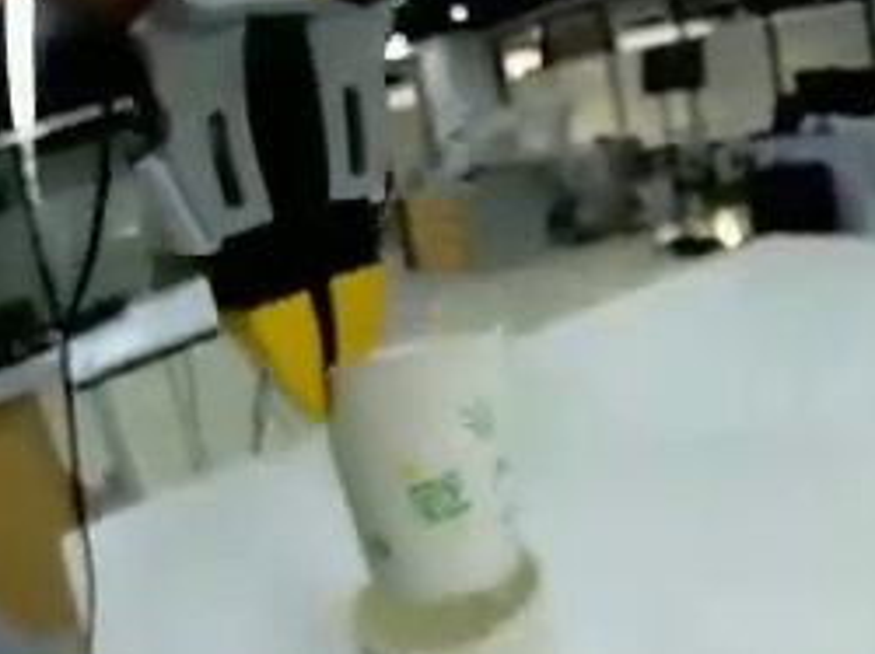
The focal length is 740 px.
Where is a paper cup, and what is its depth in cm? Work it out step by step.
Pixel: (414, 428)
Edges: (340, 477), (504, 463)
Apparent span = √((504 − 340)² + (477 − 463)²) = 165 px
Physical span ≈ 5.4 cm
Distance from the camera = focal length × physical span / apparent span = 740 × 5.4 / 165 = 24.2 cm
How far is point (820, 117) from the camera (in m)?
4.462
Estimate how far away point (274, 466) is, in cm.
69.1
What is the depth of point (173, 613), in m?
0.461
